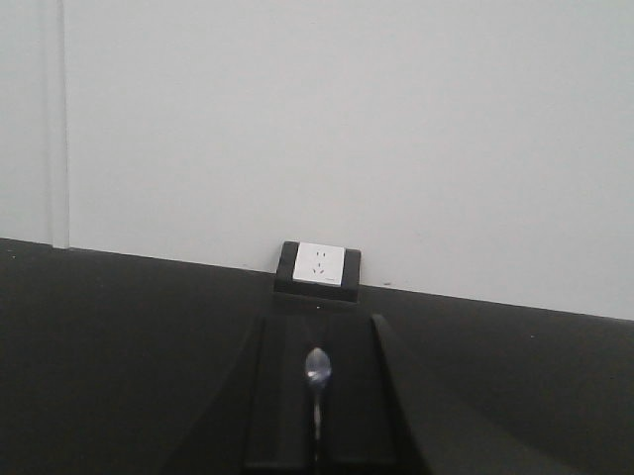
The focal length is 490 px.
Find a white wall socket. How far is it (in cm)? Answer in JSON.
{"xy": [318, 261], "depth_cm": 87.6}
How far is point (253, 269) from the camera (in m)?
0.94
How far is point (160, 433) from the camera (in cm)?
48.3
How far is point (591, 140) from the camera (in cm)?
82.6
